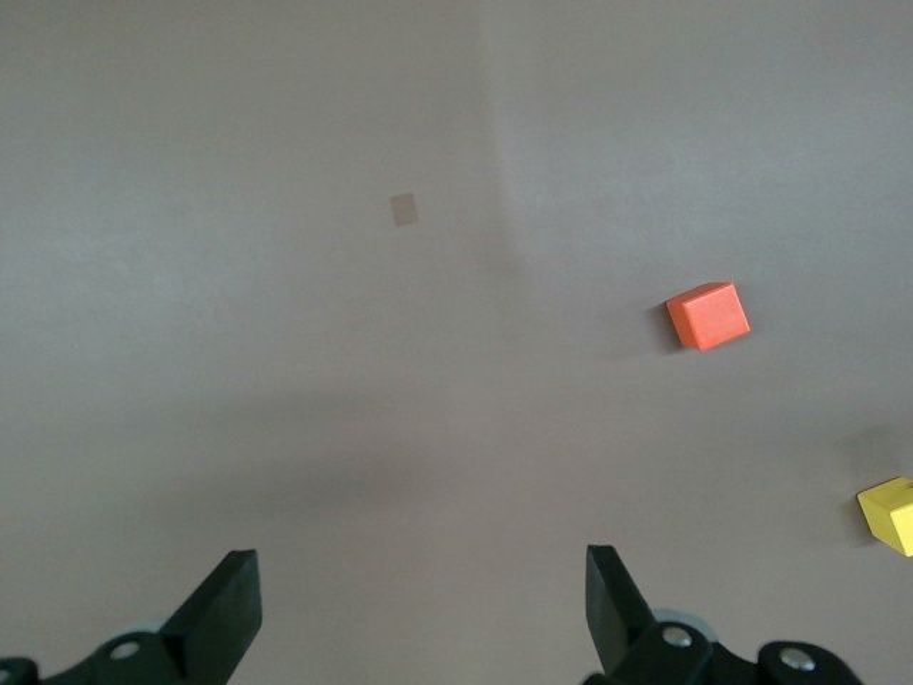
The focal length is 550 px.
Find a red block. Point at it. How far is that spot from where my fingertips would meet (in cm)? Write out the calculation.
Where the fingertips would meet: at (426, 557), depth ≈ 16.4 cm
Red block: at (708, 314), depth ≈ 50.8 cm
Ahead = object depth - fingertip depth = 50.8 - 16.4 = 34.4 cm
Right of the fingertips ≈ 23.8 cm
Down from the fingertips ≈ -9.4 cm
Total distance = √(ahead² + right² + down²) = √(34.4² + 23.8² + (-9.4)²) = 42.9 cm
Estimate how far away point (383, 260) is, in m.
0.549
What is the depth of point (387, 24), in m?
0.524
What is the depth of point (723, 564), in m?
0.576
